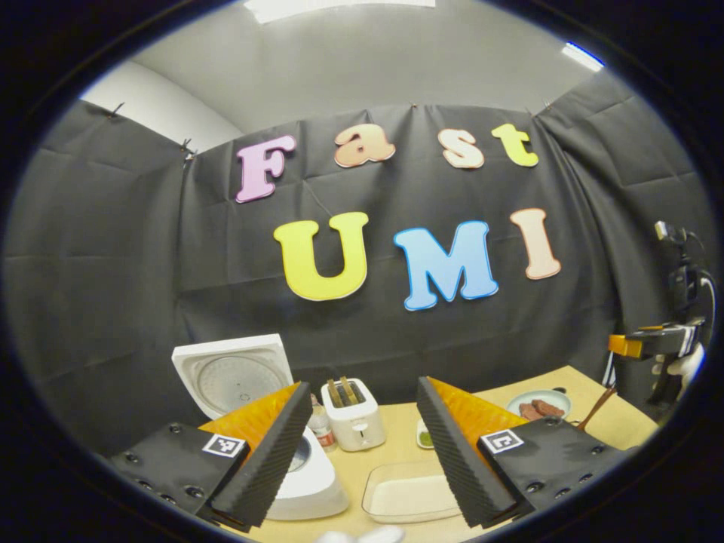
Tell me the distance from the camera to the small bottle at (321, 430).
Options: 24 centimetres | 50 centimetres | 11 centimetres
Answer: 50 centimetres
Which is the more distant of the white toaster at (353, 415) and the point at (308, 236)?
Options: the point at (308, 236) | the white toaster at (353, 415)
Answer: the point at (308, 236)
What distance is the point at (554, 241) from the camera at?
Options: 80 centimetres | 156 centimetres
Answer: 80 centimetres
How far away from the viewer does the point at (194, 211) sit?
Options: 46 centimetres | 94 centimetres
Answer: 94 centimetres
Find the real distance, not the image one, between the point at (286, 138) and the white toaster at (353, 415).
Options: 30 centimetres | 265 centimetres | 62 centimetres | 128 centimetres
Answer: 128 centimetres
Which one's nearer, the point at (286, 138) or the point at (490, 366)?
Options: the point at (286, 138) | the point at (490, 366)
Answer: the point at (490, 366)
